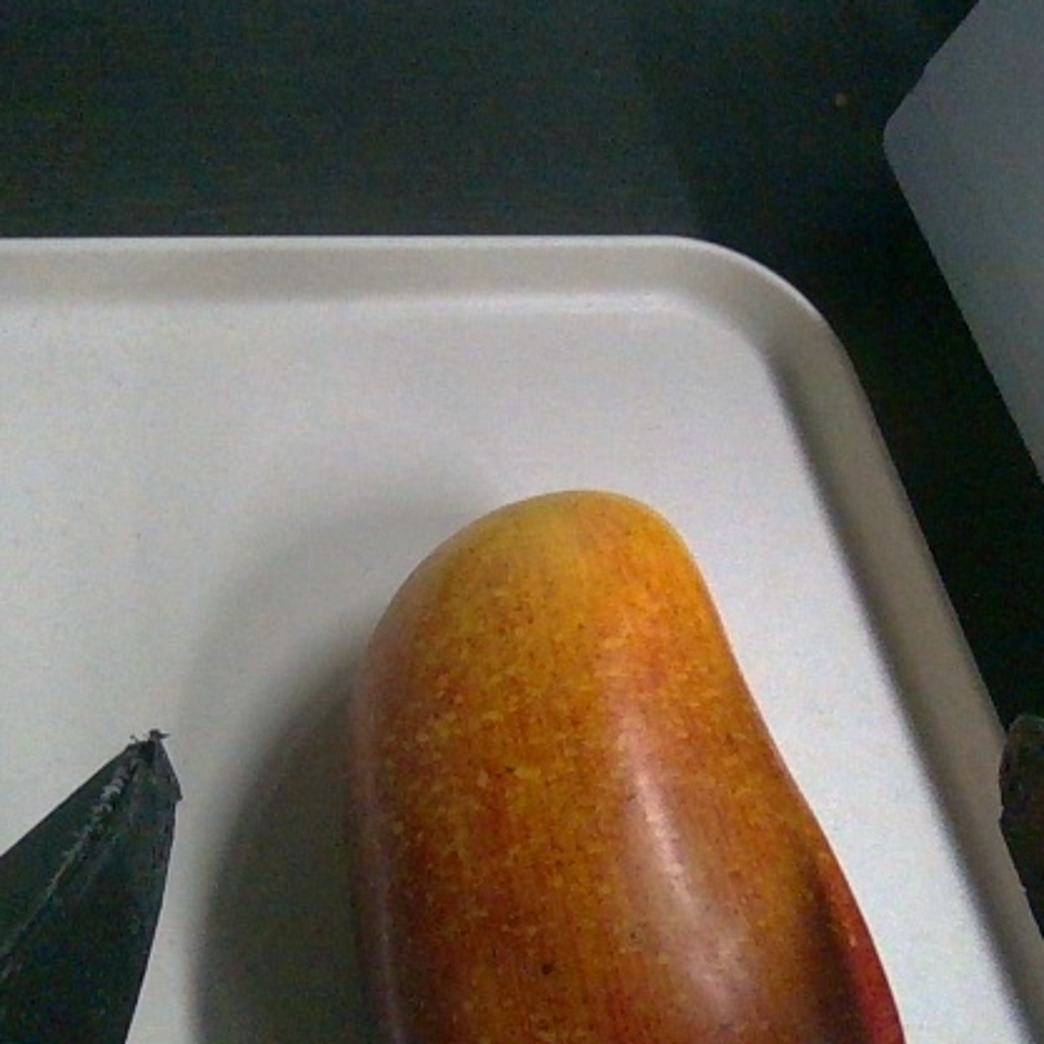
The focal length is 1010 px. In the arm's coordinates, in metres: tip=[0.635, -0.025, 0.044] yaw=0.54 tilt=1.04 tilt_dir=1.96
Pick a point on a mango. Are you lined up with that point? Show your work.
Mango: at (607, 809)
Going straight down, the gripper lands at: (573, 789)
Gap right in the picture ≈ 0.003 m
Gap up in the picture ≈ -0.002 m
Picture right, in the arm's axes = (cos(yaw), sin(yaw)) = (cos(0.54), sin(0.54)) = (0.858, 0.514)
Picture up, in the arm's axes = (-sin(yaw), cos(yaw)) = (-0.514, 0.858)
Move = gap right × picture right + gap up × picture up = 0.003 × (0.858, 0.514) + (-0.002) × (-0.514, 0.858) = (0.004, 0.000) m
Goal = tip + move = (0.635, -0.025) + (0.004, 0.000) = (0.639, -0.025) m
Length of the move = √(0.004² + 0.000²) = 0.004 m
Lined up (within 0.02 m)? 0.004 < 0.02, so yes
